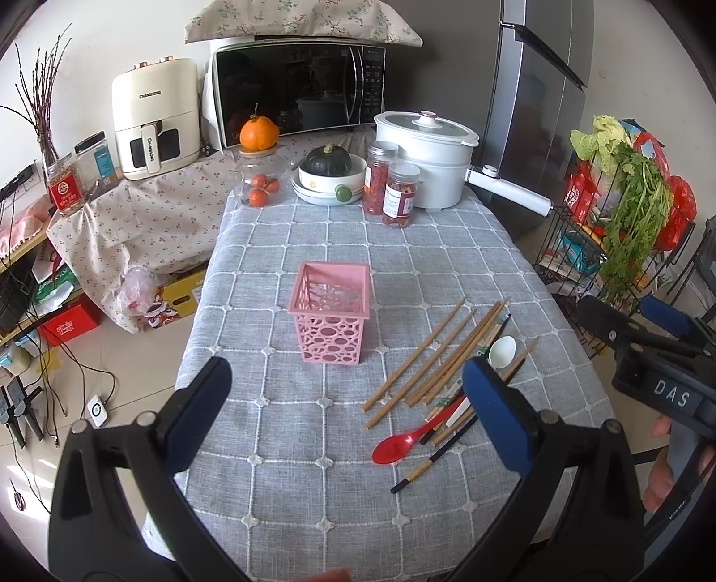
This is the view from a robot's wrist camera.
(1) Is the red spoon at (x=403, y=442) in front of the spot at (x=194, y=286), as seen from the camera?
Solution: Yes
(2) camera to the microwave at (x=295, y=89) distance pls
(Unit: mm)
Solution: 538
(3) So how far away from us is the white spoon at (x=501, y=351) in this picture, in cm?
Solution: 32.5
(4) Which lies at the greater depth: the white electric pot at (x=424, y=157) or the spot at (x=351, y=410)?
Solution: white electric pot at (x=424, y=157)
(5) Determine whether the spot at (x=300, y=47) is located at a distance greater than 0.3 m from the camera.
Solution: Yes
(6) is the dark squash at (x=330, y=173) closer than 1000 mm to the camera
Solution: Yes
